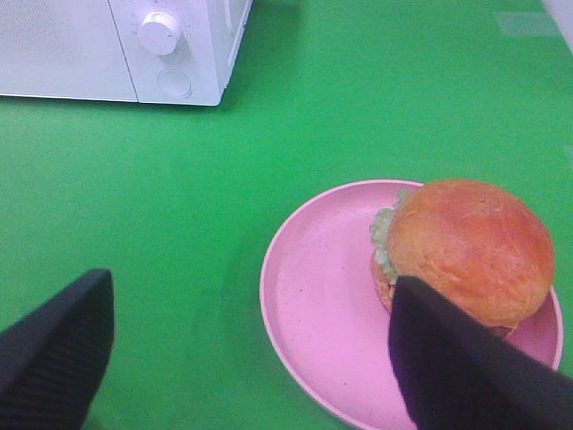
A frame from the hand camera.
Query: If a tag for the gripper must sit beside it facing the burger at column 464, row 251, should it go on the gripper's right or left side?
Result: right
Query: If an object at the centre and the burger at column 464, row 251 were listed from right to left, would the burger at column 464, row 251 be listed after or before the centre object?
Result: before
